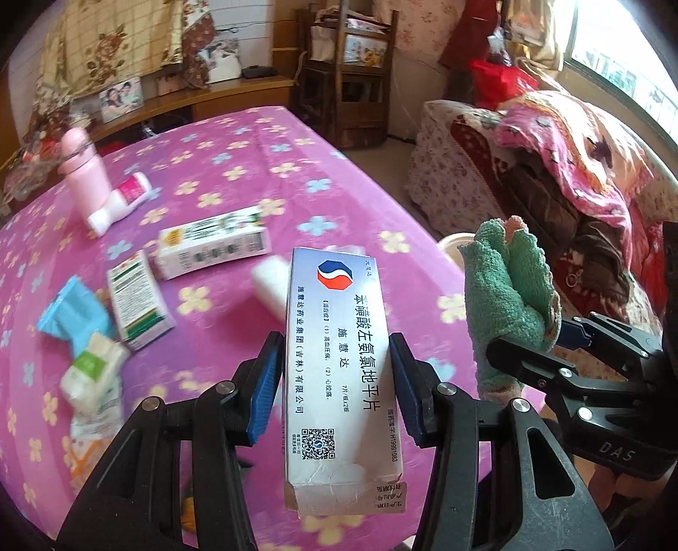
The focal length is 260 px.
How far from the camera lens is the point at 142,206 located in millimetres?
315

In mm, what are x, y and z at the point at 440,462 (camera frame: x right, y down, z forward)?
(27, 47, 50)

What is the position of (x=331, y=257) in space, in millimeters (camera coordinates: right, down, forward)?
(-2, -10, 132)

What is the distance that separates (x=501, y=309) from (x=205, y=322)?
0.23 metres

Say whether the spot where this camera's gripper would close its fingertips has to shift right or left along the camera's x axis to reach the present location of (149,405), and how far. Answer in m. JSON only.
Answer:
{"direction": "left", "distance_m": 0.061}

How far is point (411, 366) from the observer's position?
91 mm

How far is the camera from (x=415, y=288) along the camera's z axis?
27.0 cm

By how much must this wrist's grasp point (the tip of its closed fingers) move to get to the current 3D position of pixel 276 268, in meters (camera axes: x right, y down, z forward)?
(-0.049, -0.042, 0.085)

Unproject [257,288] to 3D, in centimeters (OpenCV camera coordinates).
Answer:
(-6.9, 1.0, 22.1)

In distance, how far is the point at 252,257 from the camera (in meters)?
0.27

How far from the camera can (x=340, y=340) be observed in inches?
4.19

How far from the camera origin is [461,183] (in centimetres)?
76.6

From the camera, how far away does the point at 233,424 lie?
2.56 inches

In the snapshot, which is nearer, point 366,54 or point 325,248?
point 325,248

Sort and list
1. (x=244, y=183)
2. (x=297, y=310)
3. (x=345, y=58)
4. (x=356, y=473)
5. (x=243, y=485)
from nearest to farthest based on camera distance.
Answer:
(x=356, y=473), (x=297, y=310), (x=243, y=485), (x=244, y=183), (x=345, y=58)

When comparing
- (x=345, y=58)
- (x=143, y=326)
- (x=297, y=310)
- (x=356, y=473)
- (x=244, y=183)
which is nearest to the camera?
(x=356, y=473)

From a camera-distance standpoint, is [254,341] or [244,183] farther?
[244,183]

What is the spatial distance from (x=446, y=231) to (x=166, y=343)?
0.97 metres

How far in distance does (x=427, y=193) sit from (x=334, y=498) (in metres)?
1.05

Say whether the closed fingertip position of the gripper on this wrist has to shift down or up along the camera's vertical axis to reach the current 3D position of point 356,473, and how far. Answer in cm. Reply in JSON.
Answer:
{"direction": "down", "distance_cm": 3.6}

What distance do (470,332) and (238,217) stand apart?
0.777ft

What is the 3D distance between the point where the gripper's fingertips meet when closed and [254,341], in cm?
11.3

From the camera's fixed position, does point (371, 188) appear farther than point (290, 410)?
Yes

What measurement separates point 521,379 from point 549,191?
689mm

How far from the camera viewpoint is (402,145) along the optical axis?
1.53 meters

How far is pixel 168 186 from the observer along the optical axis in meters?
0.35
